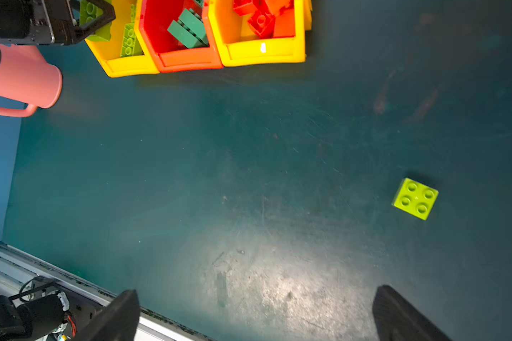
Along the camera's viewing axis, the square lime green lego located at column 415, row 196 is 0.261 m out.
Horizontally, the square lime green lego located at column 415, row 196 is offset from the gripper to the right.
